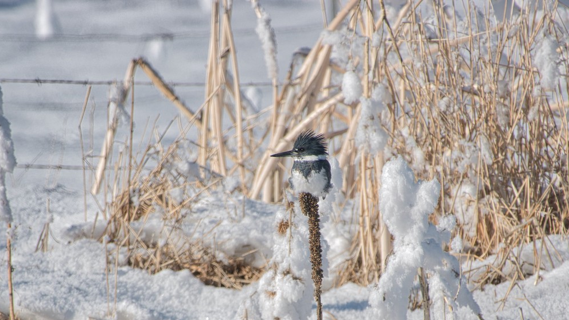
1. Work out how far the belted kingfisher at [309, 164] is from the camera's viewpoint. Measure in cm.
223.8
